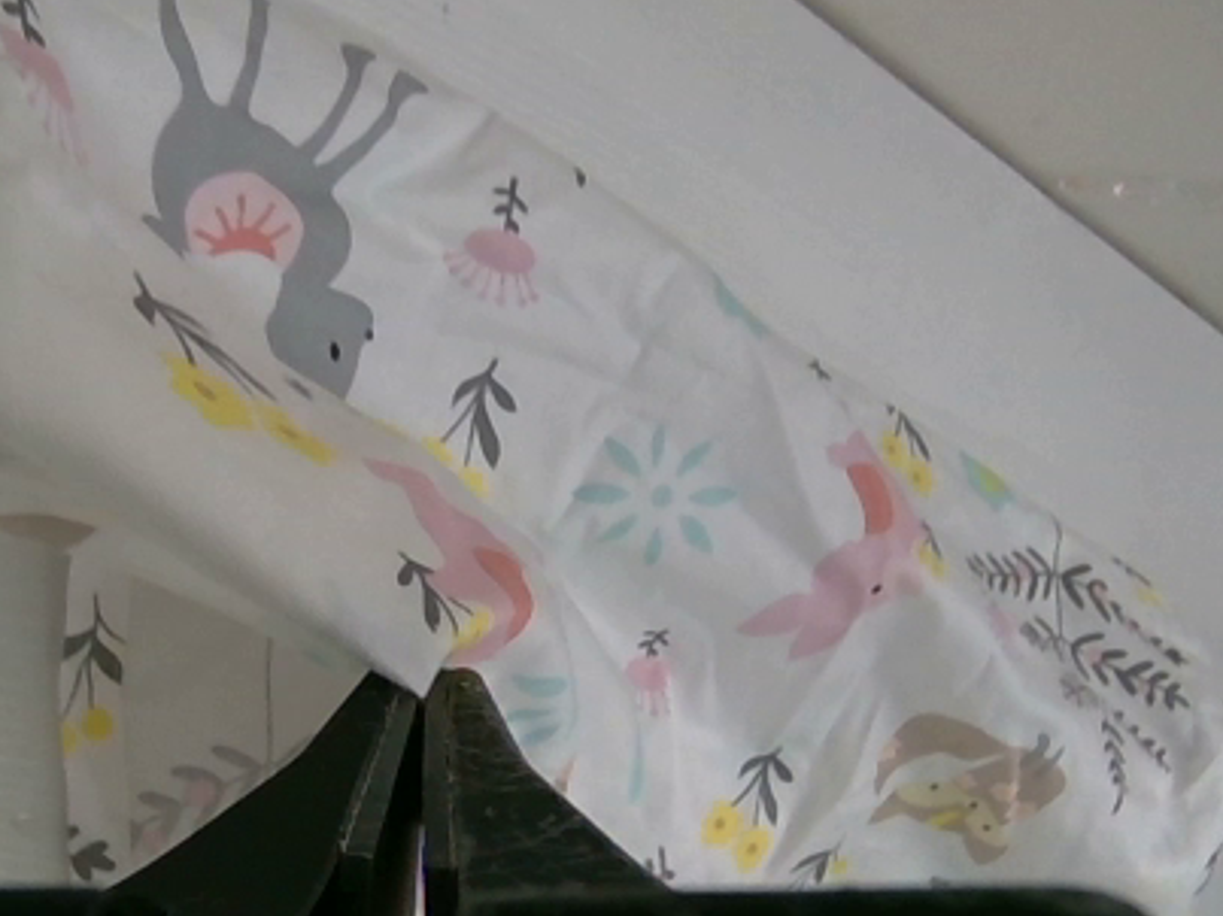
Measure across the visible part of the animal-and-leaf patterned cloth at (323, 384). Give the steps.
Real size ≈ 19.4 cm
Endpoints: (71, 794), (491, 112)
Size in pixels = √((491 - 71)² + (794 - 112)²) = 801 px
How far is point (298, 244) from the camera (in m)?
0.273
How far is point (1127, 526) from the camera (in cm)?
49.0
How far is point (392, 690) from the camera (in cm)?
13.5
